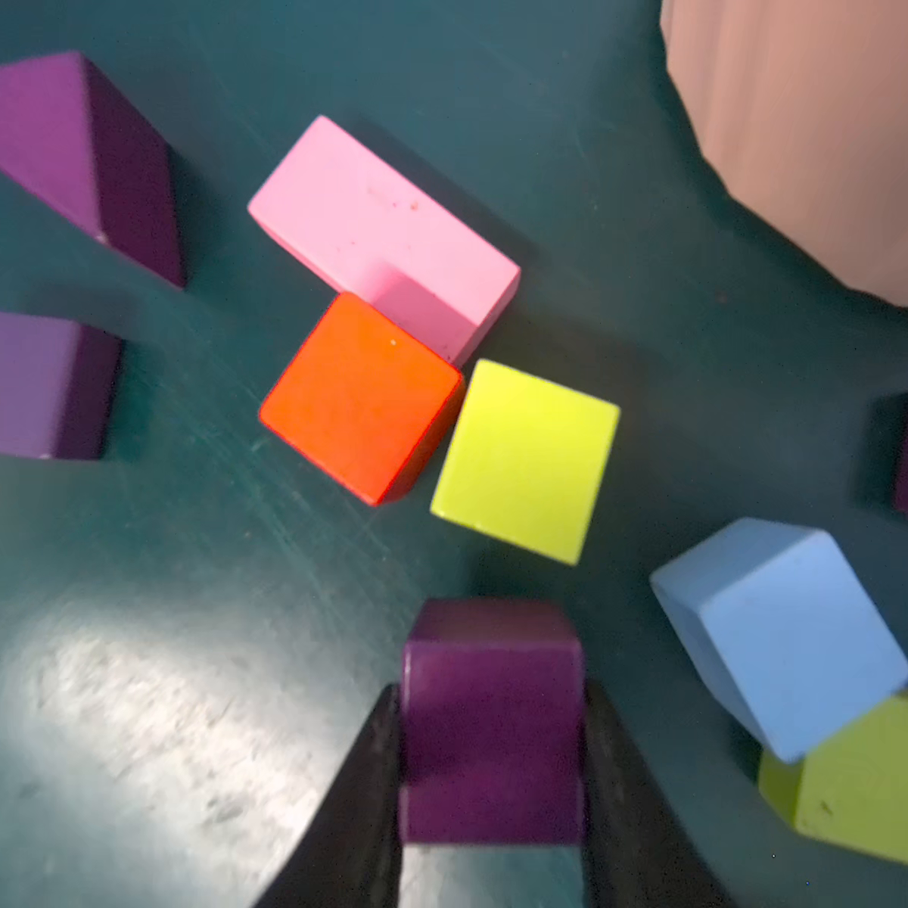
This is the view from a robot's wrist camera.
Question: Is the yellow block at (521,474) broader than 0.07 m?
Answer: Nope.

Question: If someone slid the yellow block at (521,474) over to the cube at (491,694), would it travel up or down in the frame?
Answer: Down.

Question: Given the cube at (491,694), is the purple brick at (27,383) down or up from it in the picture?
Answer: Up.

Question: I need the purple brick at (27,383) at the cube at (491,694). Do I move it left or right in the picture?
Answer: Right.

